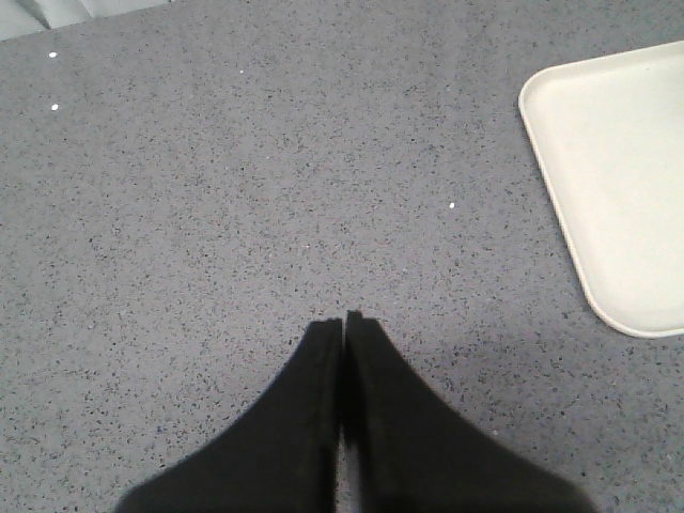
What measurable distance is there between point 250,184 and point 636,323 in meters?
0.295

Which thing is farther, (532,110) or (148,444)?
(532,110)

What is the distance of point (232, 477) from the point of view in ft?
0.209

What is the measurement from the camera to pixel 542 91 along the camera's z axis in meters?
0.420

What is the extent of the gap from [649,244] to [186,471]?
1.188 feet

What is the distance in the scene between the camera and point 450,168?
1.338ft

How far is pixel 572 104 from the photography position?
0.412 m

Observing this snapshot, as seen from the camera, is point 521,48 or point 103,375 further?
point 521,48

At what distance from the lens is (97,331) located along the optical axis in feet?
1.291

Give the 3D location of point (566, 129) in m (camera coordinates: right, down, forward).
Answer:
(0.171, -0.078, 0.402)

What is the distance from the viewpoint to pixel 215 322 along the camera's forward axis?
0.381 m

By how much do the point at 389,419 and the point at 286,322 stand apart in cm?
30.0

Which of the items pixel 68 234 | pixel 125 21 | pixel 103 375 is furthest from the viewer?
pixel 125 21

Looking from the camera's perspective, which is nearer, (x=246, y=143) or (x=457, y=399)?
(x=457, y=399)

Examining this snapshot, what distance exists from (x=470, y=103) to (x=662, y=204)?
0.525ft

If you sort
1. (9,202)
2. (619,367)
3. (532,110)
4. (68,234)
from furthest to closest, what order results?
(9,202) > (68,234) > (532,110) > (619,367)

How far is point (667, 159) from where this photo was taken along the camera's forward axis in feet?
1.234

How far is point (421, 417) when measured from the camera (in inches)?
3.08

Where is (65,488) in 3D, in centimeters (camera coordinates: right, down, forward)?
(-18.1, 16.7, 34.5)

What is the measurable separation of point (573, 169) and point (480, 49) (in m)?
0.143

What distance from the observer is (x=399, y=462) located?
0.066 m

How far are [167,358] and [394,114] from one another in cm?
26.2

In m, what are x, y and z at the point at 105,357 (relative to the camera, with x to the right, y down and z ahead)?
(-0.172, 0.090, 0.383)
